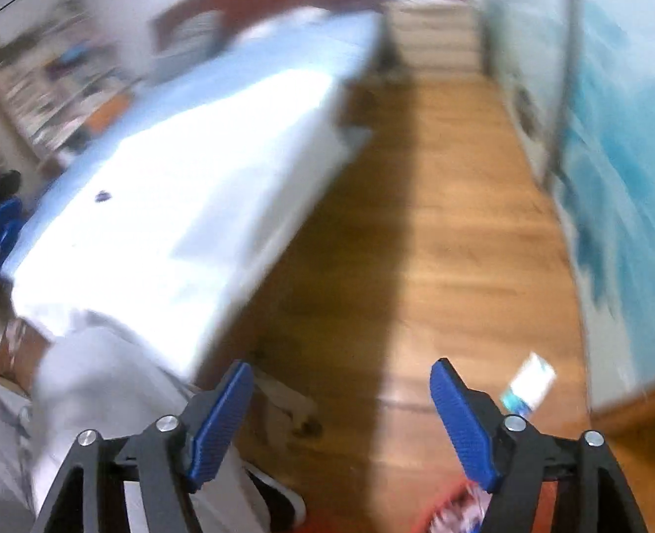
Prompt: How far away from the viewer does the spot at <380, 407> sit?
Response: The camera is 64.5 centimetres from the spot at <380, 407>.

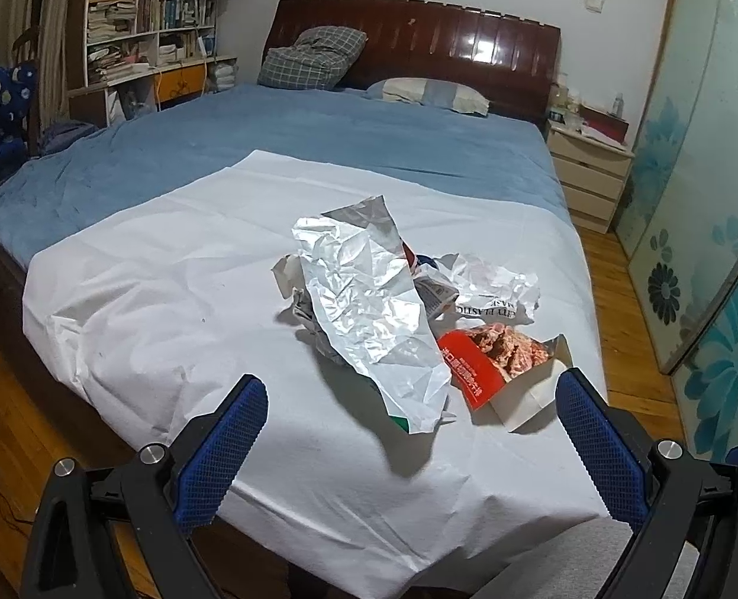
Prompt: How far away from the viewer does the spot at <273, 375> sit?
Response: The camera is 29.0 centimetres from the spot at <273, 375>.

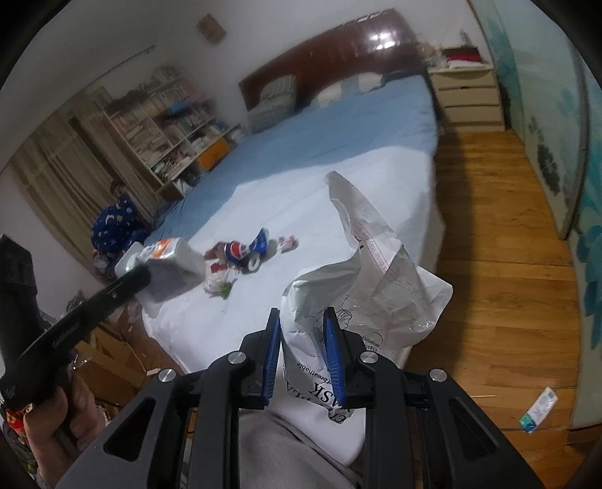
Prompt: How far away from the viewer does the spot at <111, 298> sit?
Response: The camera is 12.4 centimetres from the spot at <111, 298>.

